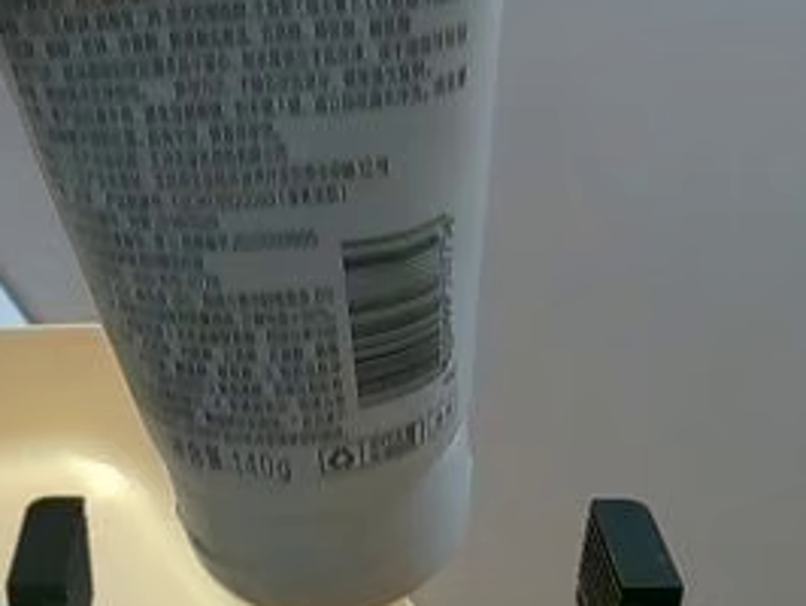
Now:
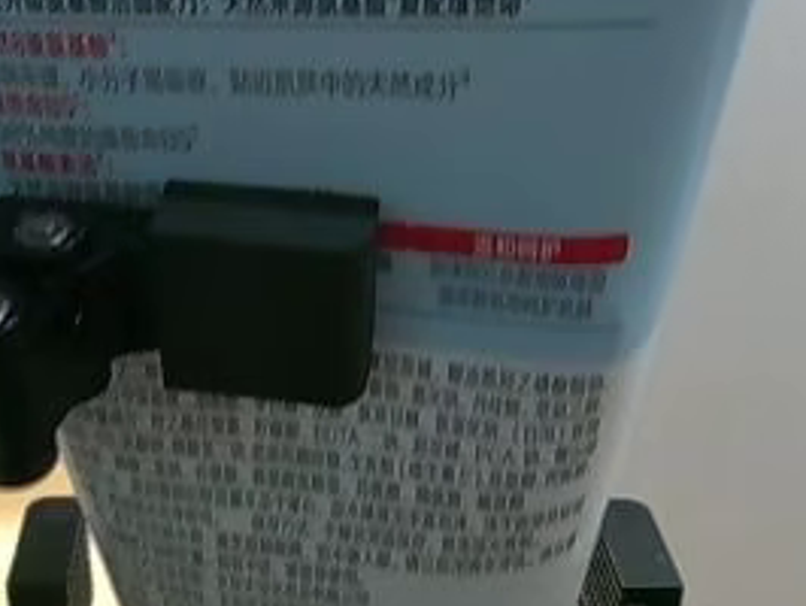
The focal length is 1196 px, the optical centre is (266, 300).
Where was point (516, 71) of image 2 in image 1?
out of view
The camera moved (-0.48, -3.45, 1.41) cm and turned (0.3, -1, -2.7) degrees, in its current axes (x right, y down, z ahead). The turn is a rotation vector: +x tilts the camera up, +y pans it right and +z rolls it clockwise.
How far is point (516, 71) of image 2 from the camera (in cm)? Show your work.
Match in image 1: out of view, so can't triangulate
Depth by eye ≈ 6.7 cm
